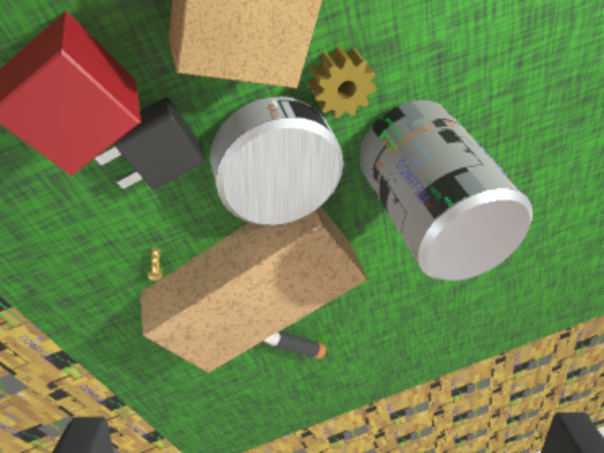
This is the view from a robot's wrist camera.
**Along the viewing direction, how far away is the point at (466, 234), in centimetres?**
30.6 cm from the camera.

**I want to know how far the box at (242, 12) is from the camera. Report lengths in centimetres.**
It's 25.0 cm away.

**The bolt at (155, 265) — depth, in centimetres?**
It's 39.4 cm away.

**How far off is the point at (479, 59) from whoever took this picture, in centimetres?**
That's 36.1 cm.

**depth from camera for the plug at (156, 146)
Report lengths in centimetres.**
30.9 cm from the camera.

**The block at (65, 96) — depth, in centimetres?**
The camera is 24.8 cm from the block at (65, 96).

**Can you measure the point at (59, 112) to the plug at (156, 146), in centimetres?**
Best guess: 6.5 cm.

